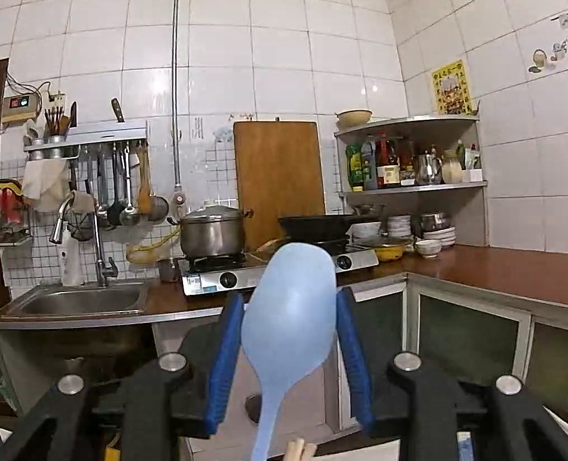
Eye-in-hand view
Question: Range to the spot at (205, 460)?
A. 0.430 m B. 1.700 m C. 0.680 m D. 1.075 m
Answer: D

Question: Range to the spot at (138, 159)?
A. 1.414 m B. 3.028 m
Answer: A

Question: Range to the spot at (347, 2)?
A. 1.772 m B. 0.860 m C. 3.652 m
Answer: A

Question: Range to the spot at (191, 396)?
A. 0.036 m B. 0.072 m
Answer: B

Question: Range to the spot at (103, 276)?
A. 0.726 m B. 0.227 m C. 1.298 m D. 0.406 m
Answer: C

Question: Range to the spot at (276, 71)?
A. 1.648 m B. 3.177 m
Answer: A

